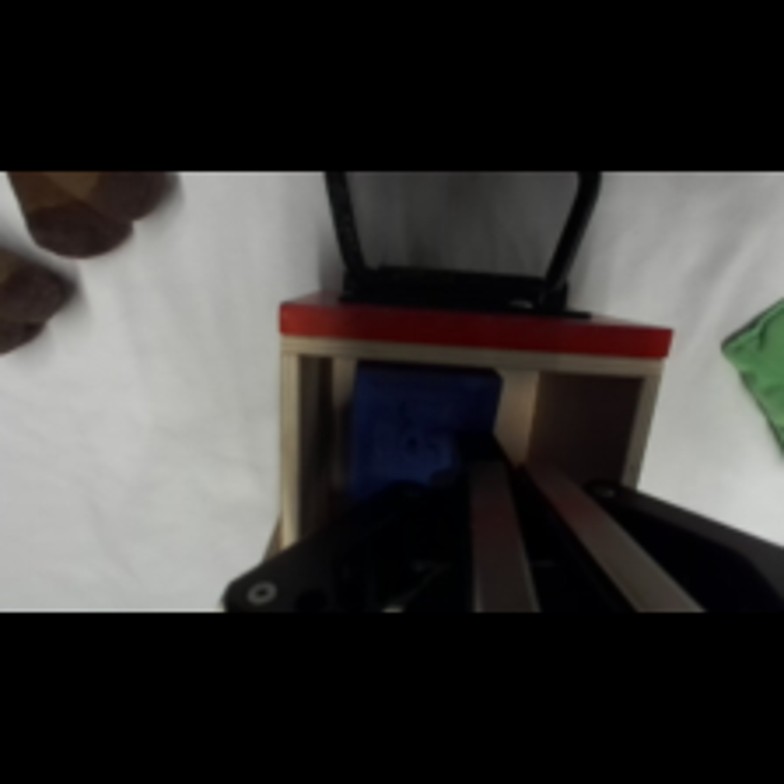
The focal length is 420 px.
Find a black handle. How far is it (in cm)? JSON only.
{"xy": [456, 288], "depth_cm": 15.5}
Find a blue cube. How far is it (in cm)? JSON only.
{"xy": [414, 432], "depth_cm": 16.2}
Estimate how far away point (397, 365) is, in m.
0.16
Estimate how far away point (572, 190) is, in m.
0.19
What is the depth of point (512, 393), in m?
0.22
